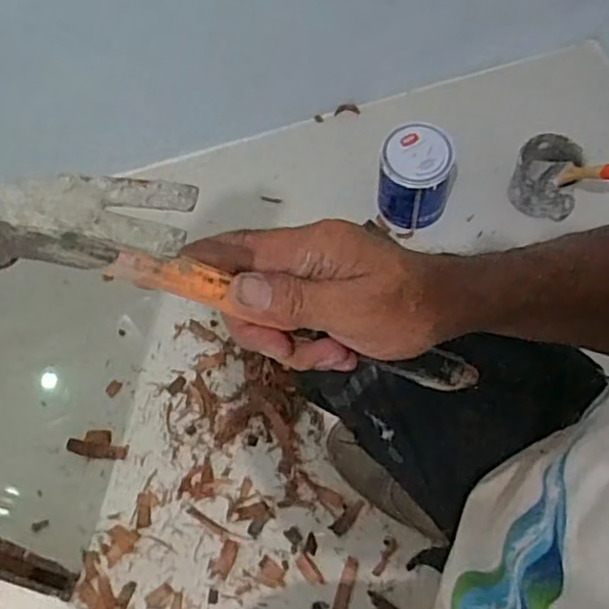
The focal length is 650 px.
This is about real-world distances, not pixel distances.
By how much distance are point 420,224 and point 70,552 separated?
68.5 cm

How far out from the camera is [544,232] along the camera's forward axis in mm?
1045

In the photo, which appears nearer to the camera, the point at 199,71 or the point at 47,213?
the point at 47,213

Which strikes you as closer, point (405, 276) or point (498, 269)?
point (405, 276)

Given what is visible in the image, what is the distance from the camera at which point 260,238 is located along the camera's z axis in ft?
1.061

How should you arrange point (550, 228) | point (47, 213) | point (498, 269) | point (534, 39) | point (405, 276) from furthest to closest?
point (534, 39)
point (550, 228)
point (498, 269)
point (405, 276)
point (47, 213)

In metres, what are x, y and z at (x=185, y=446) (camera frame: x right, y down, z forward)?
(-0.166, 0.197, 0.923)

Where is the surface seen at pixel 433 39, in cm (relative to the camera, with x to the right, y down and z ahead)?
(22.5, -46.4, 111.4)

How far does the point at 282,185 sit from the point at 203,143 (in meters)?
0.168

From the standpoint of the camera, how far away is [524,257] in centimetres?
38.3

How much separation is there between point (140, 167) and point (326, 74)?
0.359m

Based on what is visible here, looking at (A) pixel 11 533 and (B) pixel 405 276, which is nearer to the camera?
(B) pixel 405 276

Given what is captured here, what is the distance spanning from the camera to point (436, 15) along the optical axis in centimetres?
107.1

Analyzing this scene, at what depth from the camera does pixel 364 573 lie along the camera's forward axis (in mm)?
842

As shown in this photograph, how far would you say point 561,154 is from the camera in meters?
1.001

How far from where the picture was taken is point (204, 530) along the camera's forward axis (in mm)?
876

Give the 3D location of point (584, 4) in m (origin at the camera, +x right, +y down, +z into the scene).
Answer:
(0.505, -0.541, 1.138)

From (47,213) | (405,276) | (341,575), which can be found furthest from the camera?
(341,575)

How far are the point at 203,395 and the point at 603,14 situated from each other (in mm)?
984

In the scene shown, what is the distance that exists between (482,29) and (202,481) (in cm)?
88.2

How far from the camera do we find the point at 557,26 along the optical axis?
1155 millimetres

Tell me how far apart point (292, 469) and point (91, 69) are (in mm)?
644

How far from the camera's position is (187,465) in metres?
0.912
